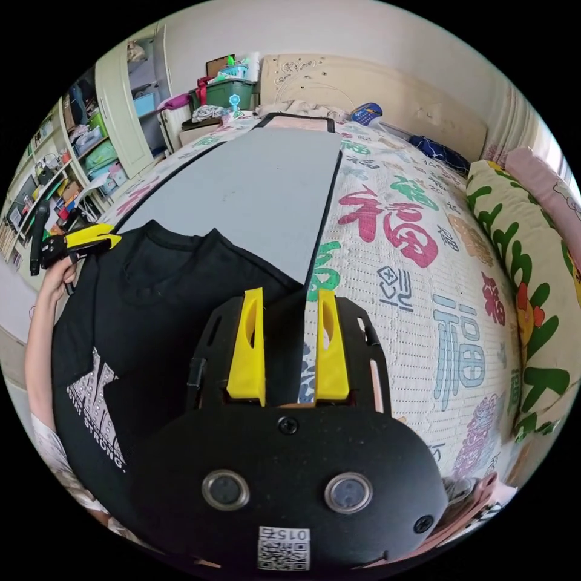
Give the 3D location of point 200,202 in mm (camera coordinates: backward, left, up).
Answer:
(-589, 375, 386)

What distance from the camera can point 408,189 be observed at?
713mm

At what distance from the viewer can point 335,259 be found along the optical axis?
46.6cm

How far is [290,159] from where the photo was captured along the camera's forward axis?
2.567ft

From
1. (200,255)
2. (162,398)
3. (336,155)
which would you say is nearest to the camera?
(162,398)

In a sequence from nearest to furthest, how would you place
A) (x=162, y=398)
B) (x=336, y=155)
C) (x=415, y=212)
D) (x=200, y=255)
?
(x=162, y=398) → (x=200, y=255) → (x=415, y=212) → (x=336, y=155)

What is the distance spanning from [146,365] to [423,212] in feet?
3.901

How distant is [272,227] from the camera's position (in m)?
0.516

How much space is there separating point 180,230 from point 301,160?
0.732m

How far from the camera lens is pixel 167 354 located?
12.98 inches

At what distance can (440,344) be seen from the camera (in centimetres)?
35.9

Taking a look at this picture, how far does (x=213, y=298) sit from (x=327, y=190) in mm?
610

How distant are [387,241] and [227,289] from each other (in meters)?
0.520

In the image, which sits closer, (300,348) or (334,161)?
(300,348)

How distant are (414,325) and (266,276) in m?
0.412

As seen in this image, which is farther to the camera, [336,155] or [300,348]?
[336,155]

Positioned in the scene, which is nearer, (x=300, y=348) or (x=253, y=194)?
(x=300, y=348)

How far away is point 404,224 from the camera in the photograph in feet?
1.818

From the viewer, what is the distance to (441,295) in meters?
0.427

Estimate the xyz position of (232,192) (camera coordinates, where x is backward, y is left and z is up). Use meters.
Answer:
(-0.614, 0.247, 0.428)

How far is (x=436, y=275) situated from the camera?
1.502ft

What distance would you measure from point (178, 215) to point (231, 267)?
412 millimetres

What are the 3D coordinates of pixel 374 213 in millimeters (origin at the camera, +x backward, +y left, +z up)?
(-567, -318, 316)
